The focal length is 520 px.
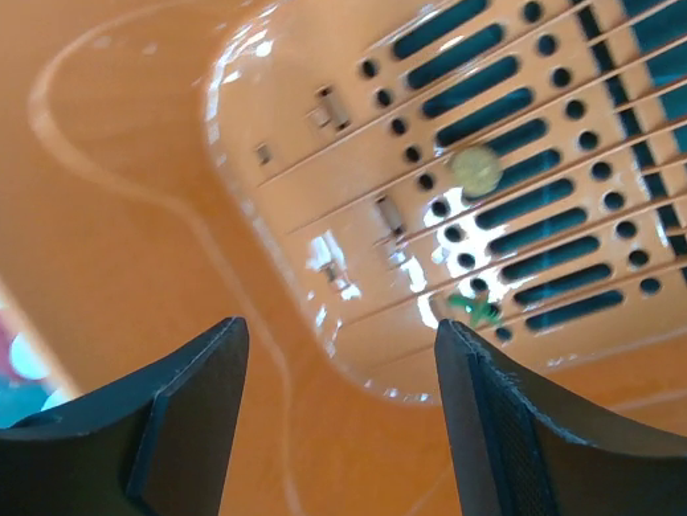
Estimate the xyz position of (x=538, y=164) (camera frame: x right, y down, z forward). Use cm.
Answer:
(9.4, -4.5, 25.0)

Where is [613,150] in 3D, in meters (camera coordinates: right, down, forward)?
(0.124, -0.049, 0.236)

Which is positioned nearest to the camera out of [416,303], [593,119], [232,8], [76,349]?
[76,349]

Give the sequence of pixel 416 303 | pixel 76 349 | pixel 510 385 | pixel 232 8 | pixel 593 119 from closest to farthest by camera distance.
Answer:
pixel 510 385
pixel 76 349
pixel 593 119
pixel 232 8
pixel 416 303

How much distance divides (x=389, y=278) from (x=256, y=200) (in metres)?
0.089

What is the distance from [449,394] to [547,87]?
168mm

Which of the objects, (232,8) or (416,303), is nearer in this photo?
(232,8)

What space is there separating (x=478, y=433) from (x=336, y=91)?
0.207 meters

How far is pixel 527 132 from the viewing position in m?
0.247

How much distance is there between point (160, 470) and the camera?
0.082 m

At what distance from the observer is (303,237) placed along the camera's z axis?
0.301 metres

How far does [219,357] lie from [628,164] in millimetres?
210

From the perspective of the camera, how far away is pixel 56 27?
0.191 metres

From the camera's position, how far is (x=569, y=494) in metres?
0.060

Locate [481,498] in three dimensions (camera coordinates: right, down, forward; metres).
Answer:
(0.027, 0.047, 0.100)

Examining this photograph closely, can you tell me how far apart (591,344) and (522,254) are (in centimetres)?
6.2

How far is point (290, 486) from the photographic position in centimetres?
24.4

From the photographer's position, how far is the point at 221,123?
29.2 cm

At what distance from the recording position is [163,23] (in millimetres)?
232

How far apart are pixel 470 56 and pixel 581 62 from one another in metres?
0.049

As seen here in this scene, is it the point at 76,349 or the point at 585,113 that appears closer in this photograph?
the point at 76,349

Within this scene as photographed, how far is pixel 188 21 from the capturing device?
9.58 inches

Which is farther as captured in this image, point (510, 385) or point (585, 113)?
point (585, 113)
